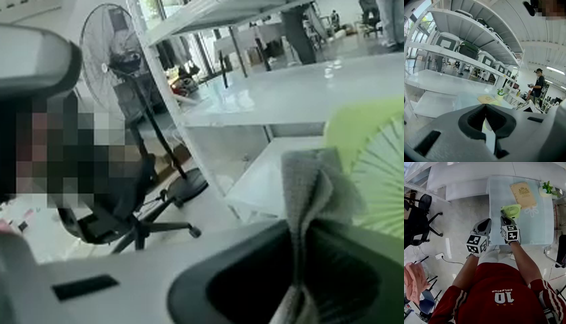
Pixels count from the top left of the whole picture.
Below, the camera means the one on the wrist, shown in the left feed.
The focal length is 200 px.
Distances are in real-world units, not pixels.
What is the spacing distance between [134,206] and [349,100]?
3.392ft

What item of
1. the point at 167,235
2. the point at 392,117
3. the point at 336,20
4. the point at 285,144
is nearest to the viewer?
the point at 392,117

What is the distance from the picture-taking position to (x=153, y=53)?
81.9 centimetres

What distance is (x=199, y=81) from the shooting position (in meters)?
4.385

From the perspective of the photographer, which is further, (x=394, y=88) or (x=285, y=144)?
(x=285, y=144)

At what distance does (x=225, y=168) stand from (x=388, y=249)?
1766mm

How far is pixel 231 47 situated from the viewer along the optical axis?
84.81 inches

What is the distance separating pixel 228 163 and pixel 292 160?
1769mm

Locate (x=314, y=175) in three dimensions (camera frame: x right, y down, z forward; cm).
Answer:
(5.5, 0.9, 9.2)

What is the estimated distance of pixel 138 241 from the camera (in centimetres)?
130.1

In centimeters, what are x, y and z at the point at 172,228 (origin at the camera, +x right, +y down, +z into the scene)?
(-19.0, 40.2, 132.5)

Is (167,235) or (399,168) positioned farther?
(167,235)

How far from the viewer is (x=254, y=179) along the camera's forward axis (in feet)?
3.683

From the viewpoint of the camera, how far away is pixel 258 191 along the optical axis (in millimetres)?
1031

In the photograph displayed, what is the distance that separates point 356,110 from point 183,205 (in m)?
1.604

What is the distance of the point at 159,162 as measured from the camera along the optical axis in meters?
2.244

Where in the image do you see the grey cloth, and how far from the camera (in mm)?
(311, 174), 93 mm

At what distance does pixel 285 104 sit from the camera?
21.80 inches
